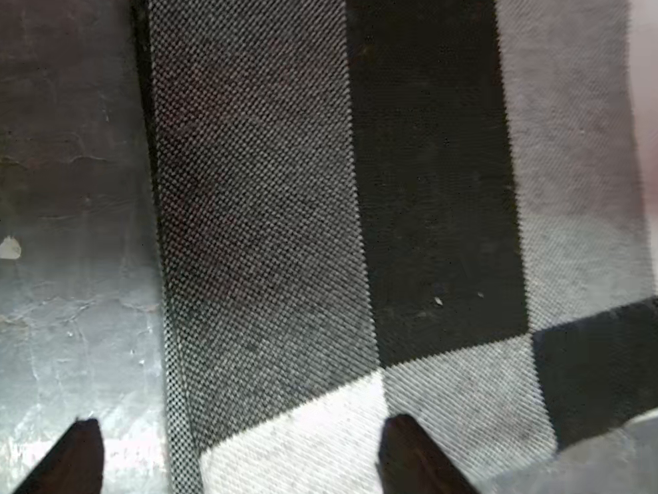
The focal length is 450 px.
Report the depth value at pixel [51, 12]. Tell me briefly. 5.7 in, roughly.
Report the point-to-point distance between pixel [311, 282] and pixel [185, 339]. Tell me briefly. Roughly 2.1 in in a straight line.
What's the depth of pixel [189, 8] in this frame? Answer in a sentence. It's 6.1 in away.
